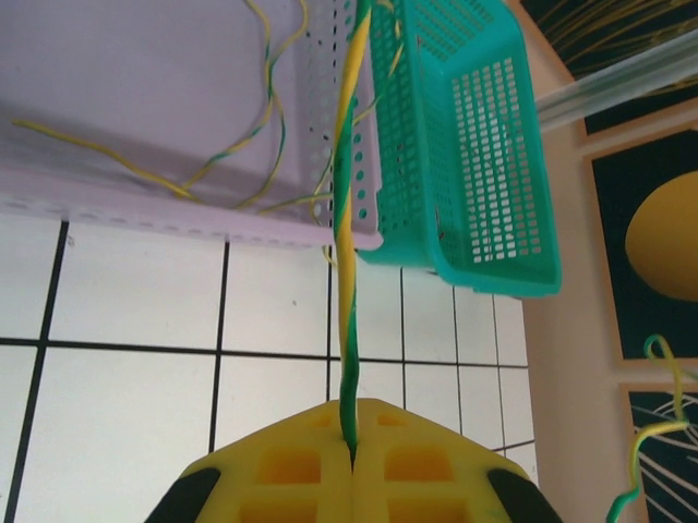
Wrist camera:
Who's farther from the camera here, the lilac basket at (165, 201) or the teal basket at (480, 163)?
teal basket
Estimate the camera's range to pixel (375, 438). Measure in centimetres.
7.4
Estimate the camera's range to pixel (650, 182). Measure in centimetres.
61.3
